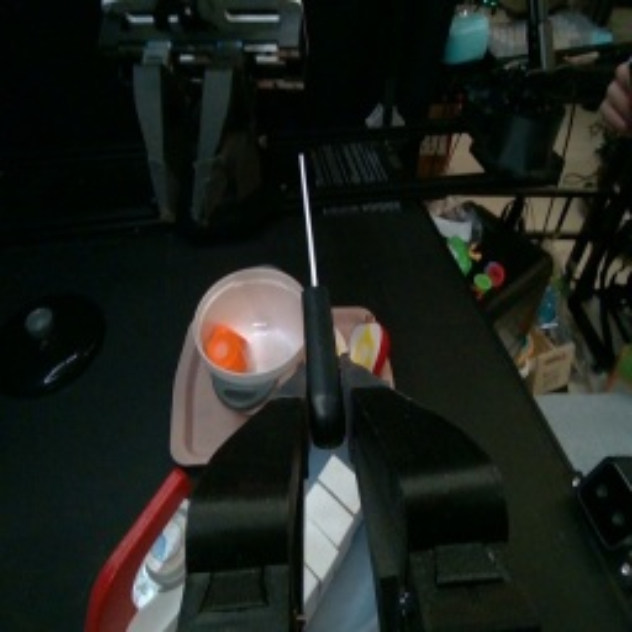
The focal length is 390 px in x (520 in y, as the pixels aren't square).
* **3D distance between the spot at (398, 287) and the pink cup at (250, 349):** 19.6 cm
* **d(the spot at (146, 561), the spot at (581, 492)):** 35.2 cm
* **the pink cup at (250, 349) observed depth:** 38.2 cm
